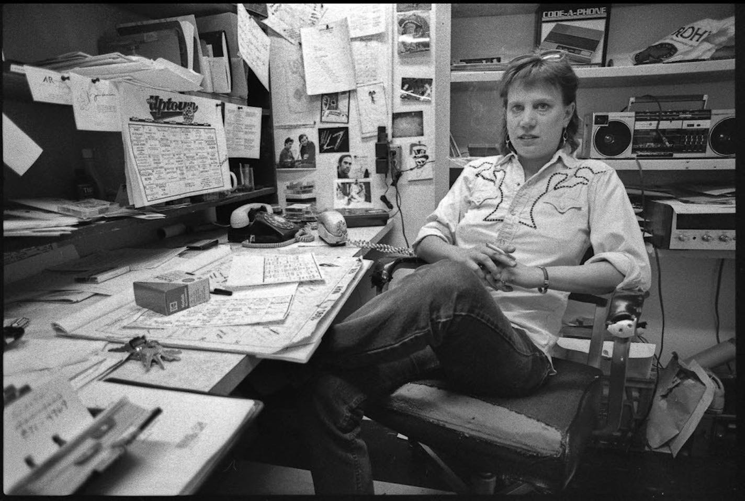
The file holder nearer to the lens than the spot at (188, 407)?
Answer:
yes
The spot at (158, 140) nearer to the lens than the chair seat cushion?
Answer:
no
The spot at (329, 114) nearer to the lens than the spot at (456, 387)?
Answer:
no
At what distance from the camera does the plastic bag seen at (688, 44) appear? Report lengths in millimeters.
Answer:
1720mm
